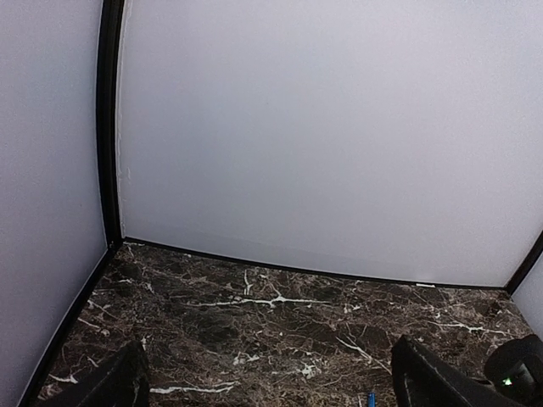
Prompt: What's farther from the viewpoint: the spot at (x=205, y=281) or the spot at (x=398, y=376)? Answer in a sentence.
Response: For the spot at (x=205, y=281) versus the spot at (x=398, y=376), the deeper object is the spot at (x=205, y=281).

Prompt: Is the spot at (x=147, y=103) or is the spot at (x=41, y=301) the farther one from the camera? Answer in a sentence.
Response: Measured from the camera, the farther of the spot at (x=147, y=103) and the spot at (x=41, y=301) is the spot at (x=147, y=103).

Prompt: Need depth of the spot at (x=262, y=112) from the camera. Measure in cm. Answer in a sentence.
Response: The estimated depth of the spot at (x=262, y=112) from the camera is 49 cm.

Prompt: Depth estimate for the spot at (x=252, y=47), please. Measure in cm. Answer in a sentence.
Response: The depth of the spot at (x=252, y=47) is 44 cm.

